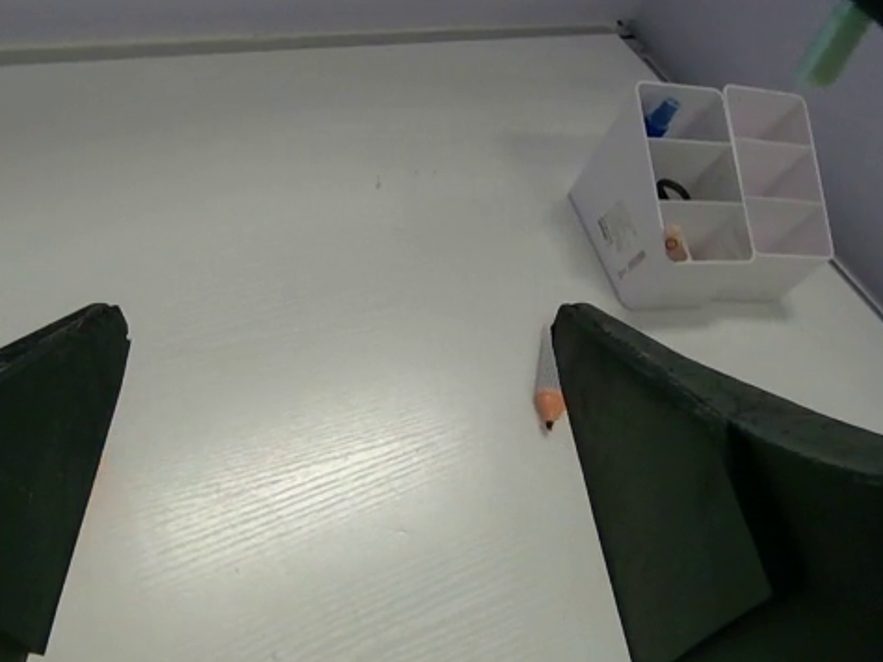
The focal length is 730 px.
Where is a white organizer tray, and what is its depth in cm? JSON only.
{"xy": [738, 147], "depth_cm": 65.3}
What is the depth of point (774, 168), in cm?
68.4
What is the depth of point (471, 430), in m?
0.515
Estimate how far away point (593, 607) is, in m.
0.457
